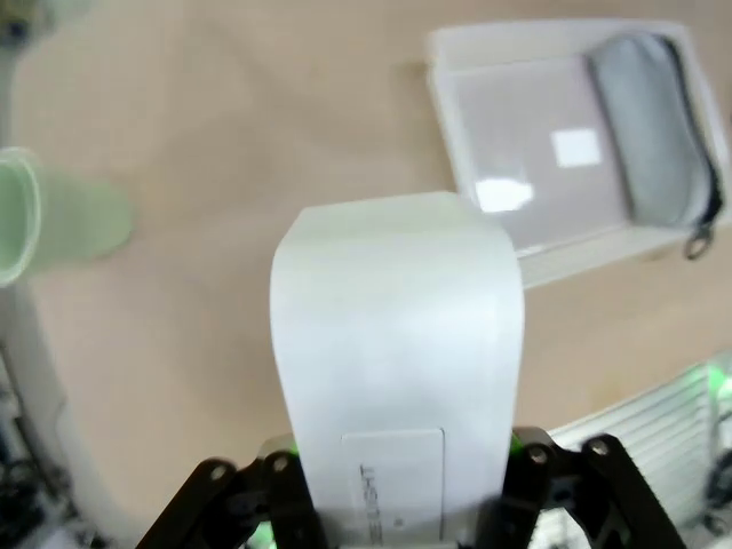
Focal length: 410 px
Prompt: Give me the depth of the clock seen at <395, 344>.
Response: 8.0 cm.

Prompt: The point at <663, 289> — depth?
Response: 39.1 cm.

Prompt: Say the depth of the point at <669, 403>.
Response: 57.1 cm.

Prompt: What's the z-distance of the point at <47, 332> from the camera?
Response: 37.1 cm.

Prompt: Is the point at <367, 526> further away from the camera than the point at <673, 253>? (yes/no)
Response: No.

